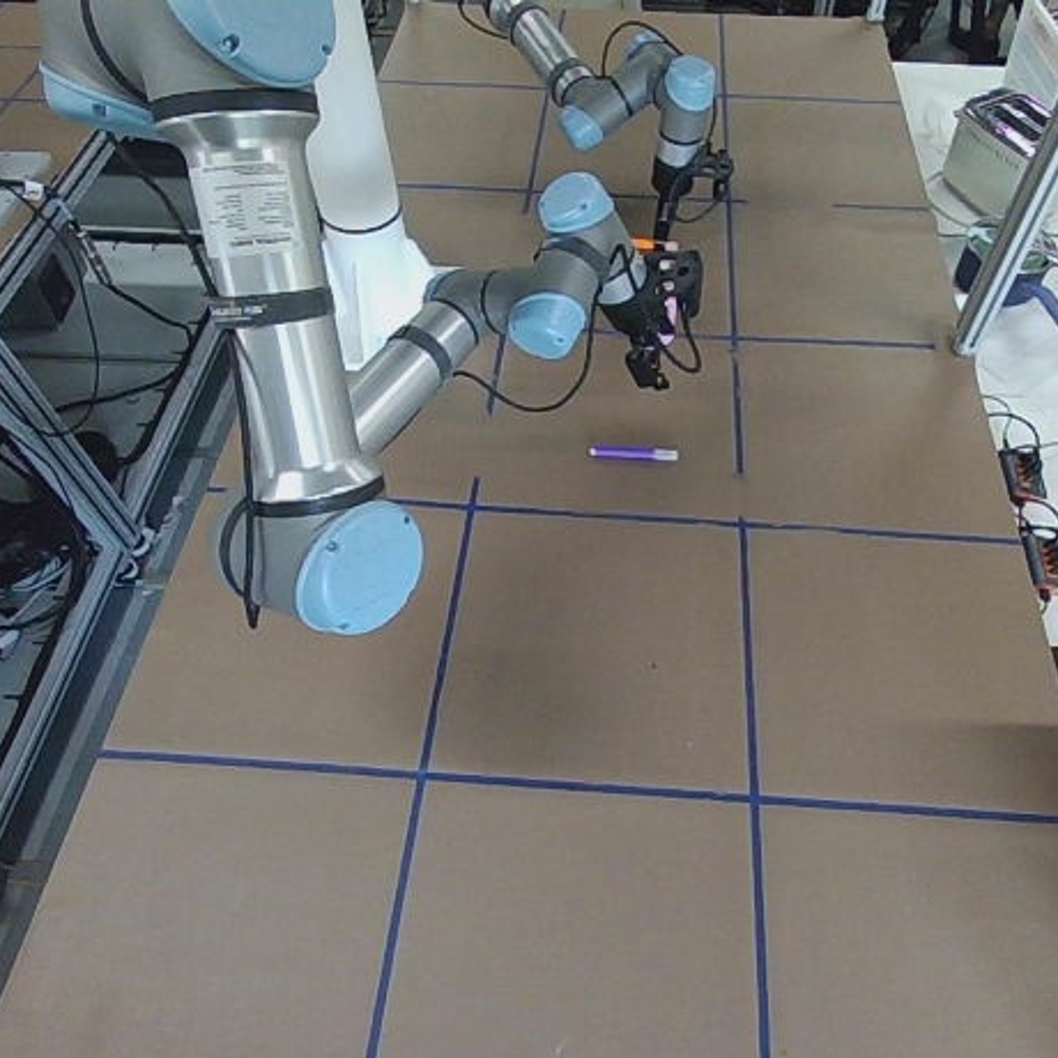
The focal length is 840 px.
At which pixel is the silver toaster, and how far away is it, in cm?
(992, 139), 173.9 cm
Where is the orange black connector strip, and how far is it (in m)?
(1047, 550), 1.288 m
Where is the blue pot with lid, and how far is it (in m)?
(1029, 286), 1.605 m
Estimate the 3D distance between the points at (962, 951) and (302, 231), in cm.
96.0
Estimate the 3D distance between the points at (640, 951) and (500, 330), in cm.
70.2
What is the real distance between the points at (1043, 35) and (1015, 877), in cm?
188.3
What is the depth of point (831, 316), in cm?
150.2
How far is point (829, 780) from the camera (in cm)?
102.2
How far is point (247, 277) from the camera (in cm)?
62.9
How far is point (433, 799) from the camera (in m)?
1.00
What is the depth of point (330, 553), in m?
0.67
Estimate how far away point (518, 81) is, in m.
1.95
